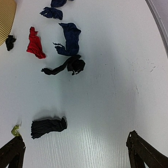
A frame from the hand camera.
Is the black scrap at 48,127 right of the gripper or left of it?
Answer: left
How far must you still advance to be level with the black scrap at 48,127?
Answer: 4.3 in
